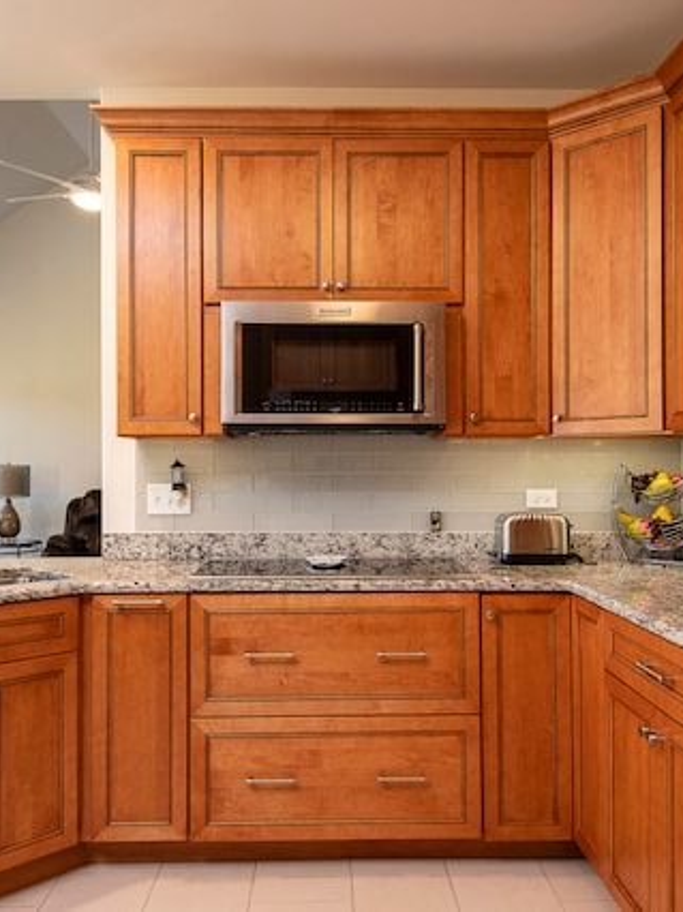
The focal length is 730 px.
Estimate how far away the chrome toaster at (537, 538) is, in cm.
266.6
